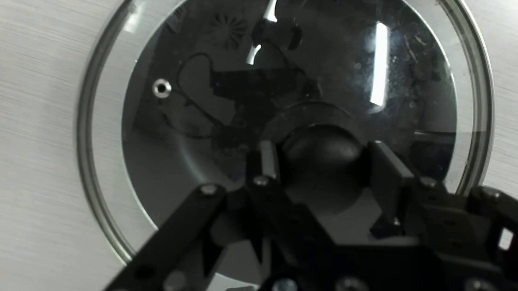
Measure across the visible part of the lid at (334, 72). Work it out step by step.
True size ≈ 24.5 cm
Endpoints: (77, 124), (482, 43)
Size in pixels = sqrt((482 - 77)^2 + (124 - 43)^2) = 413 px
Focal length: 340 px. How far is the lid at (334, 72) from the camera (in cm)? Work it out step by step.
Distance = focal length * true size / size in pixels = 340 * 24.5 / 413 = 20.2 cm
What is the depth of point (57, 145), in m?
0.350
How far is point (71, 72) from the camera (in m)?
0.335
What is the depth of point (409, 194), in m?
0.127
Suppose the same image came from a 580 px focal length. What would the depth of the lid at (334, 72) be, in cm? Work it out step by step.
Distance = focal length * true size / size in pixels = 580 * 24.5 / 413 = 34.4 cm
